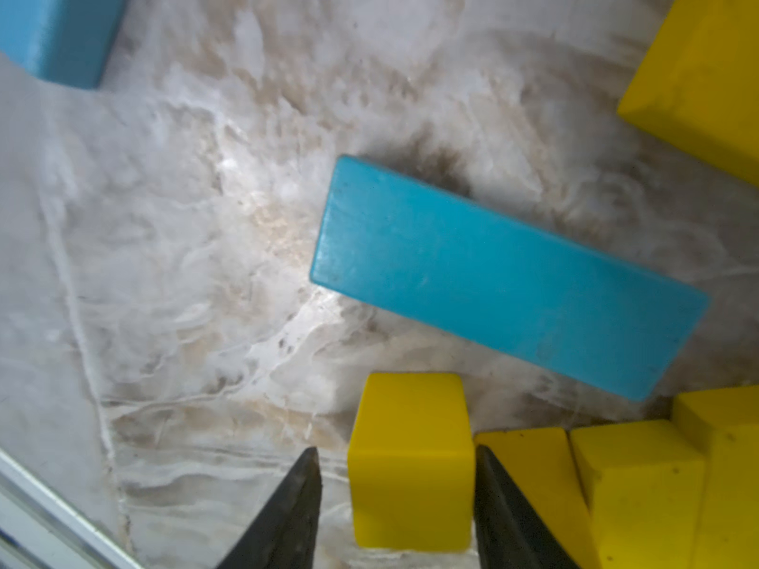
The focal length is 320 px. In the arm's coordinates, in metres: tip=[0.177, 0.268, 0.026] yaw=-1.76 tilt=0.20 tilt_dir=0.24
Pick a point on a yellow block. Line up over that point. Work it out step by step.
Yellow block: pixel (411, 467)
Spot straight below the gripper: (399, 465)
Offset right in the image ~ 0.005 m
Offset up in the image ~ 0.016 m
Image right, in the arm's axes = (cos(yaw), sin(yaw)) = (cos(-1.76), sin(-1.76)) = (-0.188, -0.982)
Image up, in the arm's axes = (-sin(yaw), cos(yaw)) = (0.982, -0.188)
Move = offset right * image right + offset up * image up = 0.005 * (-0.188, -0.982) + 0.016 * (0.982, -0.188) = (0.015, -0.008) m
Goal = tip + move = (0.177, 0.268) + (0.015, -0.008) = (0.192, 0.260) m
Distance to move = sqrt(0.015**2 + (-0.008)**2) = 0.017 m
Lined up before moving (within 0.02 m)? 0.017 < 0.02, so yes
